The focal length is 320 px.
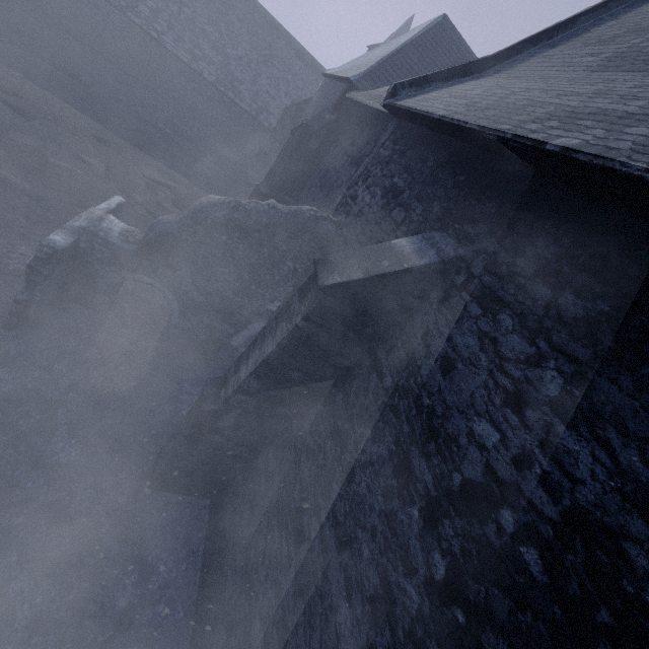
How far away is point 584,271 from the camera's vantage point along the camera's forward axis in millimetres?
2365

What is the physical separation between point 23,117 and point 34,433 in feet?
38.6

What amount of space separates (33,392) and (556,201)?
301 inches

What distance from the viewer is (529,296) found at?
2623 millimetres

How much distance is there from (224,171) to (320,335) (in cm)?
2013

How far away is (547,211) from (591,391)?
5.40 feet

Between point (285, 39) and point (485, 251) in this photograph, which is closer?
point (485, 251)

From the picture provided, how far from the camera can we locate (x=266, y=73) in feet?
84.7

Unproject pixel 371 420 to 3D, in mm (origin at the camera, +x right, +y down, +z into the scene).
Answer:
(505, 1026, 3475)

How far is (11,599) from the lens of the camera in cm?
379

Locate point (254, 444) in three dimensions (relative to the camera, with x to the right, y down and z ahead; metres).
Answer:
(-1.10, 1.88, 5.08)

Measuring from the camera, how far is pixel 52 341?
619 cm

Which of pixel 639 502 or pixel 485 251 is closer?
pixel 639 502

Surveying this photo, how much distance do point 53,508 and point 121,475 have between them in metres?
0.92

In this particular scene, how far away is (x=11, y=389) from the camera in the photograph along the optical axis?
5.23m

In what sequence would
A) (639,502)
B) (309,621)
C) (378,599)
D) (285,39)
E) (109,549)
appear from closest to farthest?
(639,502) → (378,599) → (309,621) → (109,549) → (285,39)

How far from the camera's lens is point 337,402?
4.11 metres

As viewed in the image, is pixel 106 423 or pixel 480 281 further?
pixel 106 423

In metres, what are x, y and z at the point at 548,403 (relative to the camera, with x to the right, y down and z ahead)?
(1.51, 0.53, 2.19)

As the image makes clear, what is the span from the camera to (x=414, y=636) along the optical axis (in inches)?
88.2

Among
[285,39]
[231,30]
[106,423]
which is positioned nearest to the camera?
[106,423]

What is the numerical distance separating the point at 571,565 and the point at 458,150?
14.6 feet

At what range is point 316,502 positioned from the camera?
3615mm
